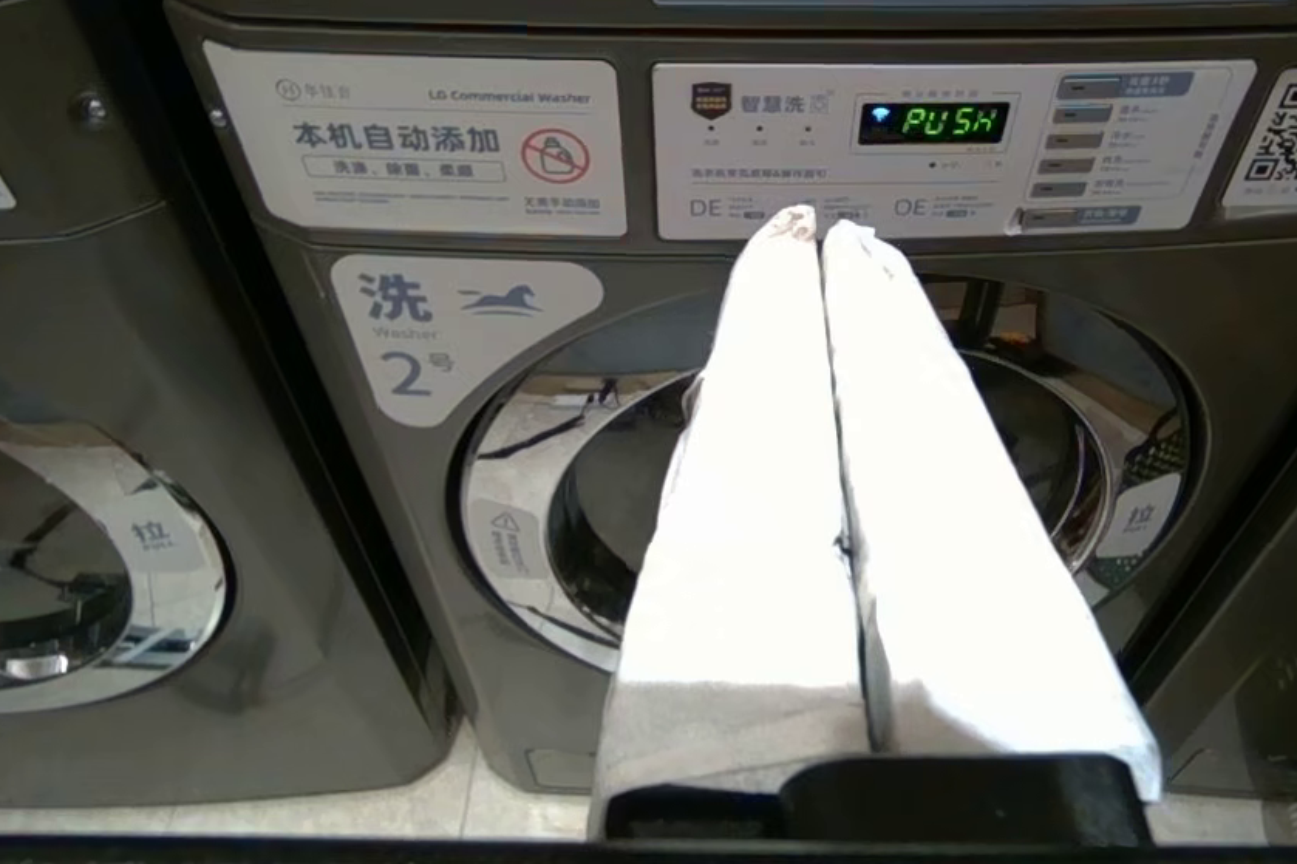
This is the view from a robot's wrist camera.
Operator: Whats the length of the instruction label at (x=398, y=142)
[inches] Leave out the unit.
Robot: 7.2
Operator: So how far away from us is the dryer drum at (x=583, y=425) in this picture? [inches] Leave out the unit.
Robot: 25.6
